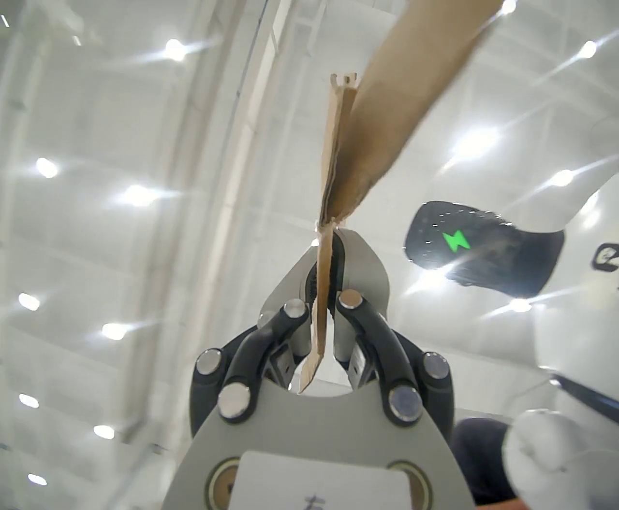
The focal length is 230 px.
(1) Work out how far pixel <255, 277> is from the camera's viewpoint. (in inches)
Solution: 177.7 in
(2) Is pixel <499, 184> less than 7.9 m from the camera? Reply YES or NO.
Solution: YES
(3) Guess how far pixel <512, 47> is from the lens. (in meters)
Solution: 3.022 m
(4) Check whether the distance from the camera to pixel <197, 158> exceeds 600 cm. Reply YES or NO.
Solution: NO
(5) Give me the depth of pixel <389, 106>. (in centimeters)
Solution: 8.8 cm
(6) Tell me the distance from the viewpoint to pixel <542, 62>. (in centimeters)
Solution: 297.9 cm
